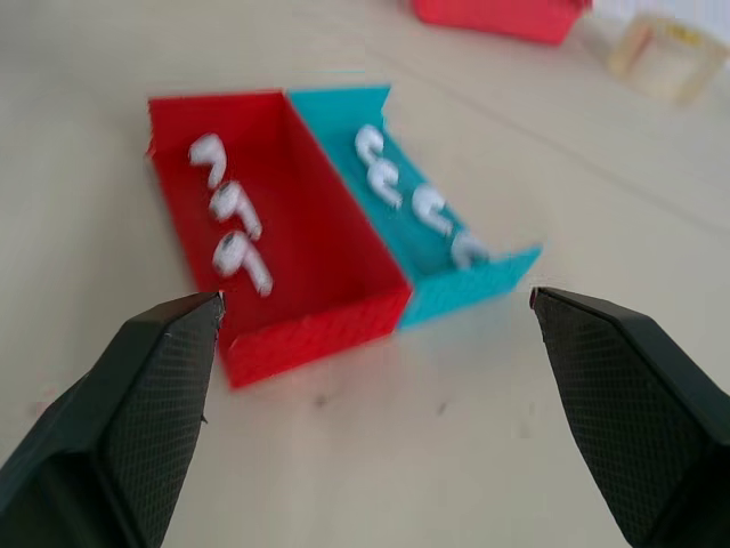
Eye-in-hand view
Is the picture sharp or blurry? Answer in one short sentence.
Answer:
The picture is somewhat soft and blurry, especially toward the top.
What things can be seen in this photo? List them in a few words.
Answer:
Open boxes, white earbuds, a roll of tape, gripper fingers, a pale surface
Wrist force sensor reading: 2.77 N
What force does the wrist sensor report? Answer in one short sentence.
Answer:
The wrist sensor reports a force of 2.77 N.
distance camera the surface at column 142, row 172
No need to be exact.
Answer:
approximately 25 cm
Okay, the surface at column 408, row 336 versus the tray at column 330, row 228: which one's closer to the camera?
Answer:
the surface at column 408, row 336
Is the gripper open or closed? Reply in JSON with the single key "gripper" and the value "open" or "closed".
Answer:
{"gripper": "open"}
